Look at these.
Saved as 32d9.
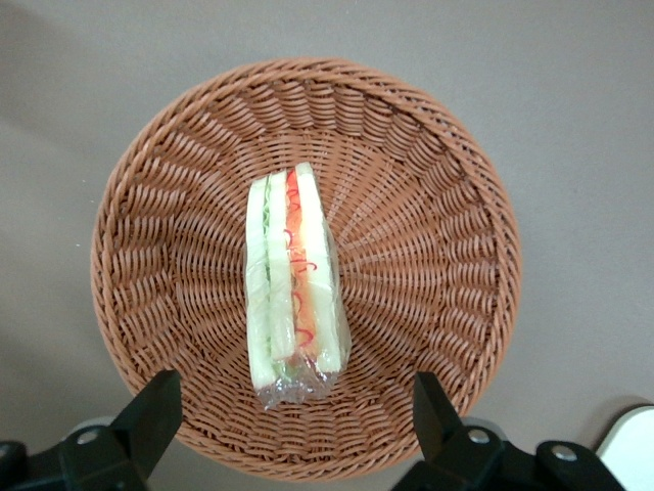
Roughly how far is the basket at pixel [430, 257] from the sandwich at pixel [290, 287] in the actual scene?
That's roughly 5.1 in.
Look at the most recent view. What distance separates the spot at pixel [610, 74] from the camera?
The depth is 11.8 in.
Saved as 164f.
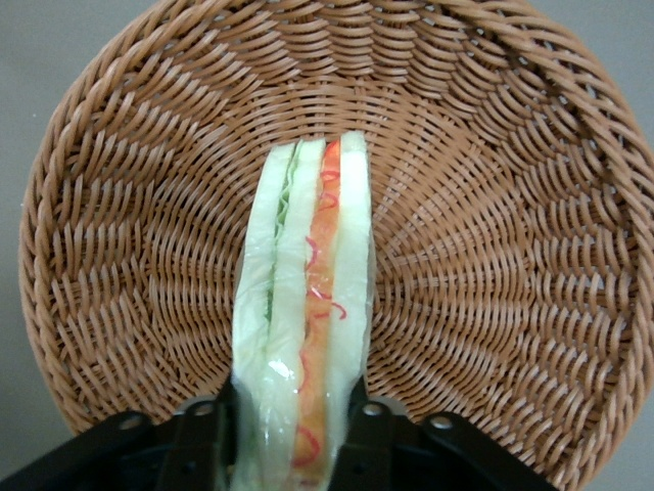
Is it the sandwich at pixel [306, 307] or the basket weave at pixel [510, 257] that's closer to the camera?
That's the sandwich.
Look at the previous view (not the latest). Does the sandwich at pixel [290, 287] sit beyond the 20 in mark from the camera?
No.
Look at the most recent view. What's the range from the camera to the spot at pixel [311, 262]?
Roughly 5.5 in from the viewpoint.
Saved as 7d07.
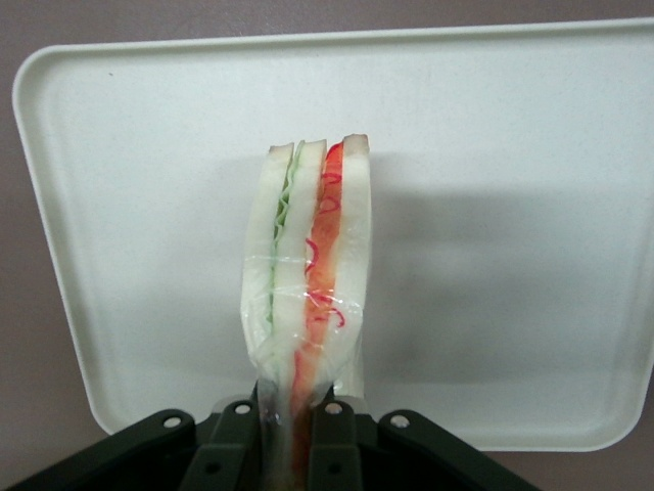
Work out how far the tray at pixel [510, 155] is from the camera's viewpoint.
Maybe 8.9 in.
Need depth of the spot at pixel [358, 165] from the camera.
The spot at pixel [358, 165] sits about 6.5 in away.
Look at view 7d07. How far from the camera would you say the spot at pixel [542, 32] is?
Around 8.1 in.
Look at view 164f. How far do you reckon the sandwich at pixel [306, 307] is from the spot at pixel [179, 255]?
About 4.6 in.
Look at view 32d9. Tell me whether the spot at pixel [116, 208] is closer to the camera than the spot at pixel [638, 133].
Yes.
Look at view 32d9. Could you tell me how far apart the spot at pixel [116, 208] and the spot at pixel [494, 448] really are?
It comes to 10.2 in.
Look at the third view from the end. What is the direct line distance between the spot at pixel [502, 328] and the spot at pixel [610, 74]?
Somewhere around 8.4 in.
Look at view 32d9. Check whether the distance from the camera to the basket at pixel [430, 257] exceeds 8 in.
Yes.
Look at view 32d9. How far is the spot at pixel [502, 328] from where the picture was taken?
Depth: 10.5 in.
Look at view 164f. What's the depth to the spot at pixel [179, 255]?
I'd say 8.7 in.
